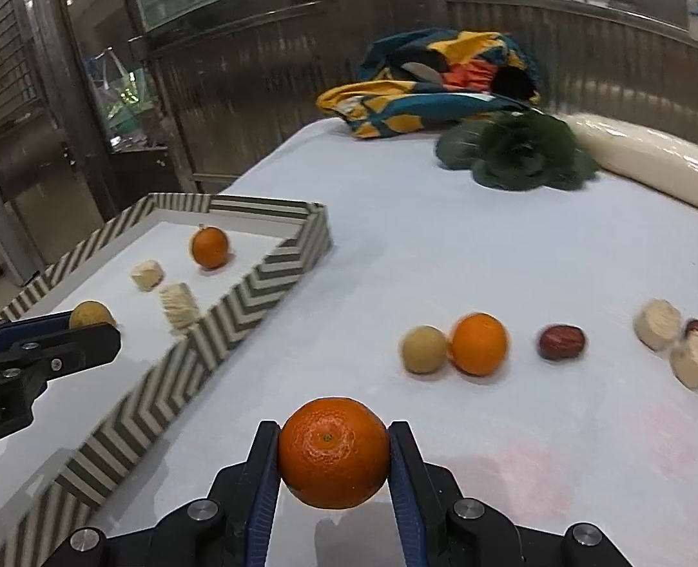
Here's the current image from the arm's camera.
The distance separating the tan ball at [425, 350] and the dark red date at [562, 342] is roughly 0.076 meters.
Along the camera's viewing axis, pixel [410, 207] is 0.346 meters out.
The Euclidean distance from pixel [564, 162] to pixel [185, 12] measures 0.946 meters.
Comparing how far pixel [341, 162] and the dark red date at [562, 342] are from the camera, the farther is pixel [341, 162].
